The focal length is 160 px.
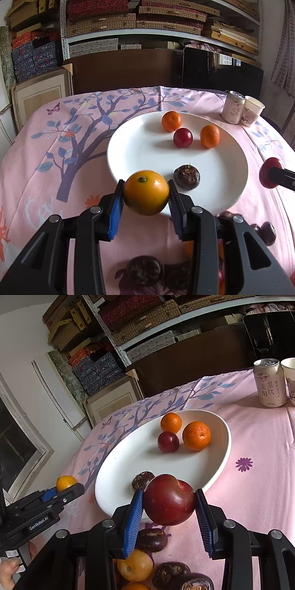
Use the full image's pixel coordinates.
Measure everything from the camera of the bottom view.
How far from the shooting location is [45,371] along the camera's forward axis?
3.918 feet

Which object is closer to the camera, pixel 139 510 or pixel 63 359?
pixel 139 510

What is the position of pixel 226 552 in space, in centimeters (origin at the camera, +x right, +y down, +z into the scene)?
(3.6, 5.1, 5.6)

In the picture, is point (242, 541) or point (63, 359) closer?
point (242, 541)

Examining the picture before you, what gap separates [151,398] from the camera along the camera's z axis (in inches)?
24.14

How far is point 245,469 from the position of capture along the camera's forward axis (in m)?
0.189

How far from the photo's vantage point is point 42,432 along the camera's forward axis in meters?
1.190

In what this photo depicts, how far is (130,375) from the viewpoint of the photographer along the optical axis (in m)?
1.162

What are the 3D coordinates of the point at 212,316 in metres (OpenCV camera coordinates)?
(0.399, -0.878, 0.790)

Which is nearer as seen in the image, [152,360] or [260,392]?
[260,392]

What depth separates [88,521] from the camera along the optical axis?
0.276 metres

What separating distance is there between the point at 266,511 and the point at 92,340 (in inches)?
70.09

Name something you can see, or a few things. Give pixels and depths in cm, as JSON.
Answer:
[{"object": "large dark red plum", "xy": [169, 500], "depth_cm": 10.2}]

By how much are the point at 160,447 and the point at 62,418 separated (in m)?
1.379

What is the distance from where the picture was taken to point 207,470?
0.706 feet

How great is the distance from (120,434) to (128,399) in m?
0.832

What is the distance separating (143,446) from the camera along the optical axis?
1.193 ft

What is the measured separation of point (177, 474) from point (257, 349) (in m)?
0.964
